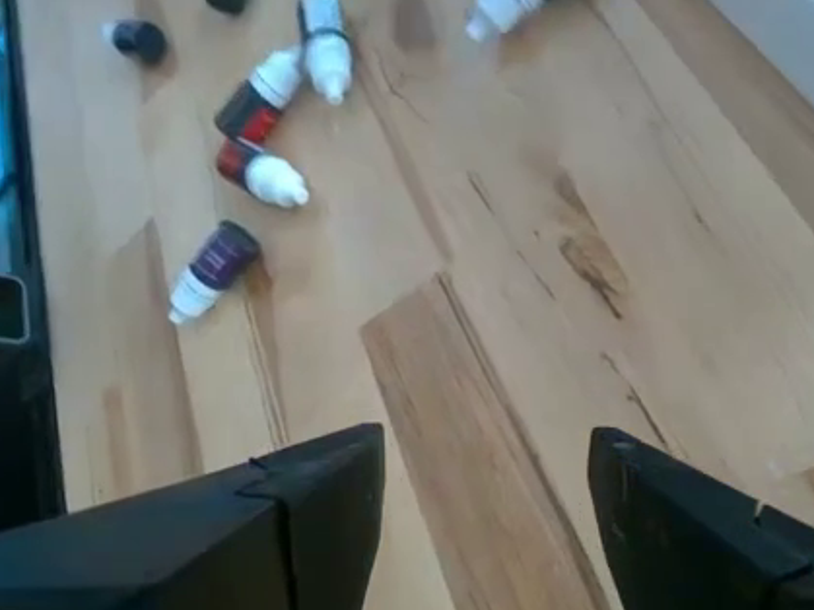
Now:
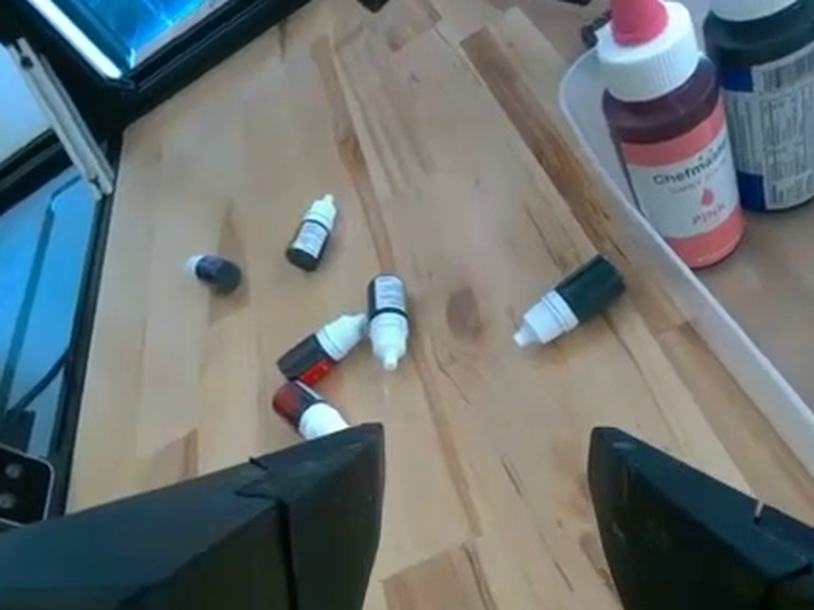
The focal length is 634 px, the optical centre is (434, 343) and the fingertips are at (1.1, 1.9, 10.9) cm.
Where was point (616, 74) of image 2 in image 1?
out of view
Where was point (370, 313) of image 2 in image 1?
[303, 41]
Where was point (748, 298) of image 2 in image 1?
out of view
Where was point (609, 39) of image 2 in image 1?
out of view
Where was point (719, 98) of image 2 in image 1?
out of view
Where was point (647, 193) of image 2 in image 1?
out of view
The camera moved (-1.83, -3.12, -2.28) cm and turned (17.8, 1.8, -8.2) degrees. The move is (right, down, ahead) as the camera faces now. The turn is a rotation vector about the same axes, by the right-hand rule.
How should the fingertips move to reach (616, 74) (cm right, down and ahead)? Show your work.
Match in image 1: out of view, so can't triangulate
Depth by eye ≈ 18.7 cm
Right of the camera = (x - centre x) × depth / focal length = (616 - 434) × 18.7 / 634 = 5.4 cm
Down from the camera = (y - centre y) × depth / focal length = (74 - 343) × 18.7 / 634 = -7.9 cm
From the fingertips = (right, down, depth) - fingertips = (5.4, -7.9, 18.7) - (1.1, 1.9, 10.9) = (4.3, -9.8, 7.8) cm
Between the fingers? no
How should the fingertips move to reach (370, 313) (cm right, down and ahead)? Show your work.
Match in image 1: (303, 41)
Lens distortion: small
Without the rotation = (303, 41) rotated by (-17.8, -1.8, 8.2) degrees = (323, 241)
Disparity in y = 241 - 313 = -72 px
Pixels from centre = 241 - 343 = -102 px
Depth = (focal length × move down - pixels from centre × move ahead) / disparity = (634 × (-3.12) - (-102) × (-2.28)) / (-72) = (-1978.08 - 232.56) / (-72) = -2210.64 / (-72) = 30.7 cm
Right of the camera = (x - centre x) × depth / focal length = (370 - 434) × 30.7 / 634 = -3.1 cm
Down from the camera = (y - centre y) × depth / focal length = (313 - 343) × 30.7 / 634 = -1.5 cm
From the fingertips = (right, down, depth) - fingertips = (-3.1, -1.5, 30.7) - (1.1, 1.9, 10.9) = (-4.2, -3.4, 19.8) cm
Between the fingers? no
